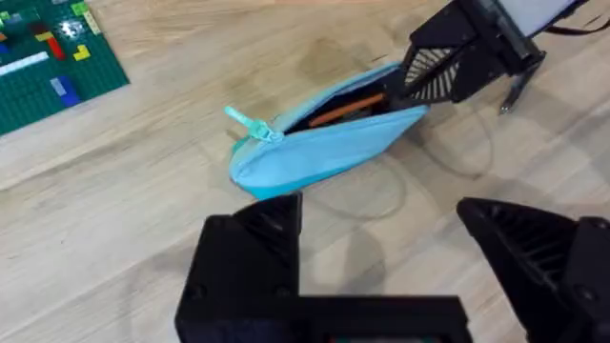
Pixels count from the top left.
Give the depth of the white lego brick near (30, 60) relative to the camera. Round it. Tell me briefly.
Maybe 0.39 metres.

